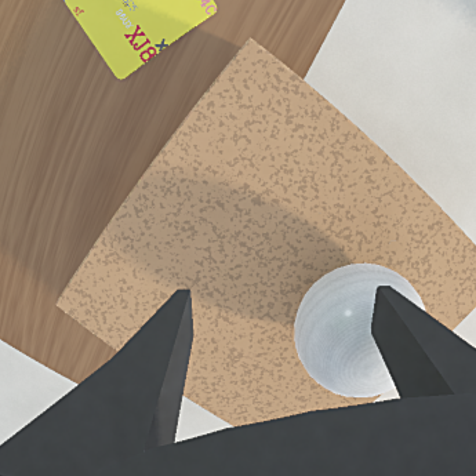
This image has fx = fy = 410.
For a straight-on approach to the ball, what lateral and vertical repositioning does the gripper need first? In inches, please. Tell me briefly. Just 0.7 in right and 0.3 in down.
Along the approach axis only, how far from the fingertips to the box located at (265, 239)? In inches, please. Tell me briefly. Looks like 1.6 in.
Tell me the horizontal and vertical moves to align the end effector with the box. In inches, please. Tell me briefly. Approximately 0.1 in left and 0.2 in up.
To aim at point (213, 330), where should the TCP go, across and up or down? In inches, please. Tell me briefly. The move is 0.8 in left and 1.3 in down.
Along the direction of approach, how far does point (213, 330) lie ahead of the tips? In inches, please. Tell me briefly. Roughly 1.7 in ahead of the tips.
